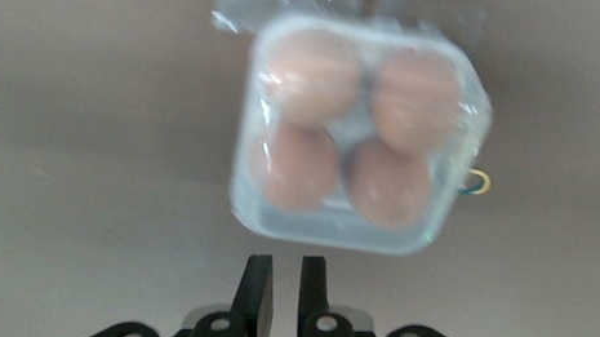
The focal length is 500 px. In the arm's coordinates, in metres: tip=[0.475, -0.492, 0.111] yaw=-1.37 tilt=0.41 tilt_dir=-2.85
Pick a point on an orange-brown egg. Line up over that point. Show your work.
Orange-brown egg: at (294, 163)
Spot straight below the gripper: (287, 169)
Offset right in the picture: about 0.003 m
Offset up in the picture: about 0.001 m
Picture right, in the arm's axes = (cos(yaw), sin(yaw)) = (cos(-1.37), sin(-1.37)) = (0.199, -0.980)
Picture up, in the arm's axes = (-sin(yaw), cos(yaw)) = (0.980, 0.199)
Move = offset right * picture right + offset up * picture up = 0.003 * (0.199, -0.980) + 0.001 * (0.980, 0.199) = (0.002, -0.003) m
Target = tip + move = (0.475, -0.492) + (0.002, -0.003) = (0.477, -0.495) m
Length of the move = sqrt(0.002^2 + (-0.003)^2) = 0.004 m
Lined up already (within 0.02 m)? 0.004 < 0.02, so yes
